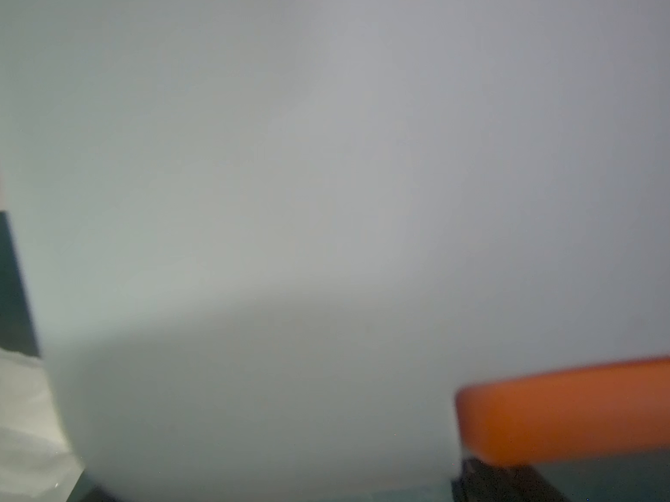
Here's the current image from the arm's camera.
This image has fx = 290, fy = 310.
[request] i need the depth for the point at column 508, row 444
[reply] roughly 7.4 cm
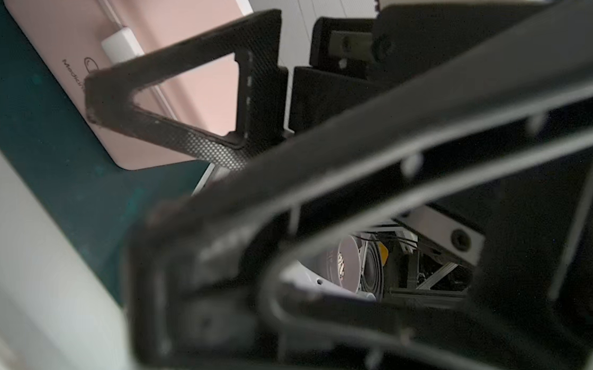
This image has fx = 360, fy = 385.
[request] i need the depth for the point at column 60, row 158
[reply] roughly 32.0 cm
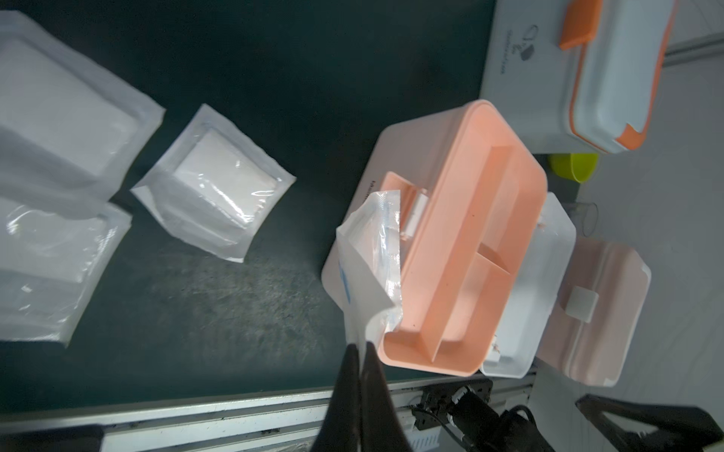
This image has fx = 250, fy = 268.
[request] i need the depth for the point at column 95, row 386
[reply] roughly 21.3 cm
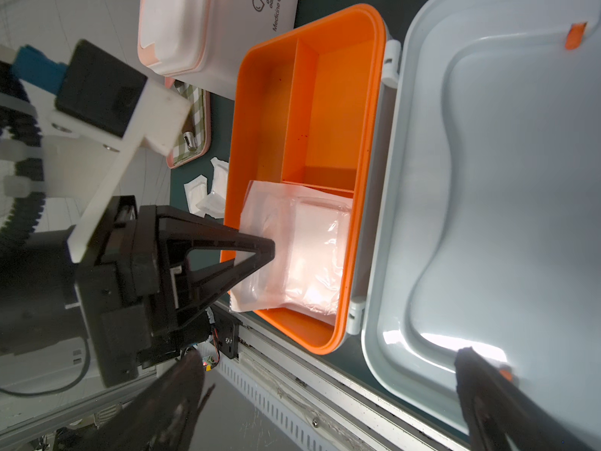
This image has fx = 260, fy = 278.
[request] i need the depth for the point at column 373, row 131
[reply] roughly 15.6 cm
